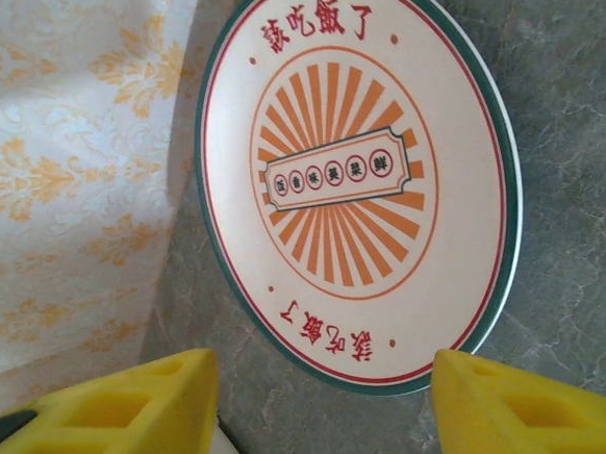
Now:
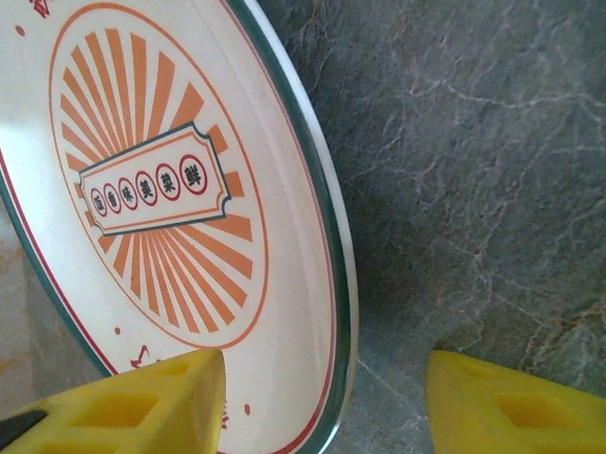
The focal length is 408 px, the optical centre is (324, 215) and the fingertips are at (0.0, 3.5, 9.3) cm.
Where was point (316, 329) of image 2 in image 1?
[473, 272]
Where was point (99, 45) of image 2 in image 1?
[318, 73]
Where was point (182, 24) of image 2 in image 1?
[402, 62]
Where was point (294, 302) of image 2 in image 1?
[452, 253]
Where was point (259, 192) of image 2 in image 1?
[439, 174]
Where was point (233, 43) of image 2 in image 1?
[447, 75]
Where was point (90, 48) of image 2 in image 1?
[308, 74]
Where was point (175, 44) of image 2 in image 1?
[389, 74]
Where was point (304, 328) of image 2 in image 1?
[459, 272]
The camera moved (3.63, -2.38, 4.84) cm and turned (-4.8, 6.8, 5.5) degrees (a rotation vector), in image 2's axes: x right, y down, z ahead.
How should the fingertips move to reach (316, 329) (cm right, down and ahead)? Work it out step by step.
In image 1: (473, 272)
Lens distortion: small
Without the rotation = (473, 272) rotated by (4.8, -6.8, -5.5) degrees = (422, 224)
Shift in x = 422 − 316 = 106 px
Pixels from centre = 422 − 324 = 98 px
Depth = (focal length × move right − pixels from centre × move ahead) ÷ shift = (408 × 3.63 − 98 × 4.84) ÷ 106 = (1481.04 − 474.32) ÷ 106 = 1006.72 ÷ 106 = 9.5 cm
Right of the camera = (x − centre x) × depth ÷ focal length = (316 − 324) × 9.5 ÷ 408 = -0.2 cm
Down from the camera = (y − centre y) × depth ÷ focal length = (329 − 215) × 9.5 ÷ 408 = 2.7 cm
Offset = (right, down, depth) − fingertips = (-0.2, 2.7, 9.5) − (0.0, 3.5, 9.3) = (-0.2, -0.8, 0.2) cm
Between the fingers? maybe
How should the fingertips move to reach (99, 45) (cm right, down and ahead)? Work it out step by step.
In image 1: (318, 73)
Lens distortion: small
Without the rotation = (318, 73) rotated by (4.8, -6.8, -5.5) degrees = (252, 35)
Shift in x = 252 − 99 = 153 px
Pixels from centre = 252 − 324 = -72 px
Depth = (focal length × move right − pixels from centre × move ahead) ÷ shift = (408 × 3.63 − (-72) × 4.84) ÷ 153 = (1481.04 − (-348.48)) ÷ 153 = 1829.52 ÷ 153 = 12.0 cm
Right of the camera = (x − centre x) × depth ÷ focal length = (99 − 324) × 12.0 ÷ 408 = -6.6 cm
Down from the camera = (y − centre y) × depth ÷ focal length = (45 − 215) × 12.0 ÷ 408 = -5.0 cm
Offset = (right, down, depth) − fingertips = (-6.6, -5.0, 12.0) − (0.0, 3.5, 9.3) = (-6.6, -8.5, 2.7) cm
Between the fingers? no
